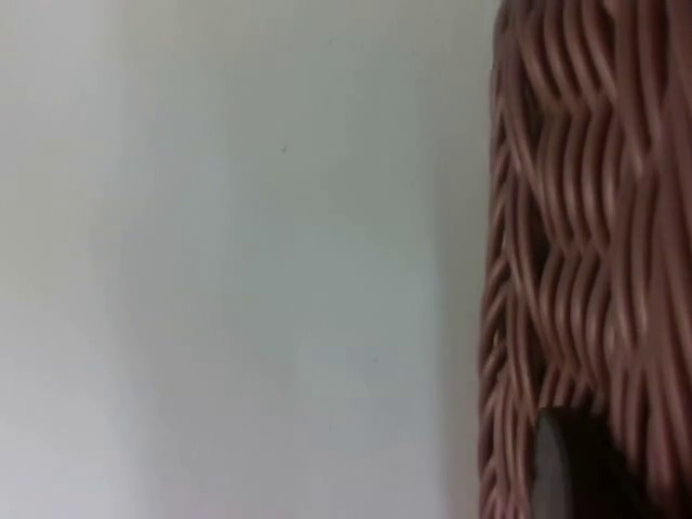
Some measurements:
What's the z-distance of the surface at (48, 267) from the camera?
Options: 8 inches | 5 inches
8 inches

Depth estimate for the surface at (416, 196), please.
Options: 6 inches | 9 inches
9 inches

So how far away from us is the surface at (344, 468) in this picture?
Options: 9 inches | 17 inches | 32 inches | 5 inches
9 inches

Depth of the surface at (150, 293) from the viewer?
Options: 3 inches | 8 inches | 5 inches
8 inches

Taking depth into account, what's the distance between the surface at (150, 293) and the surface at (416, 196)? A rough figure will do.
4 inches

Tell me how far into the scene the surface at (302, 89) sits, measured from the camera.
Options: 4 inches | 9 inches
9 inches

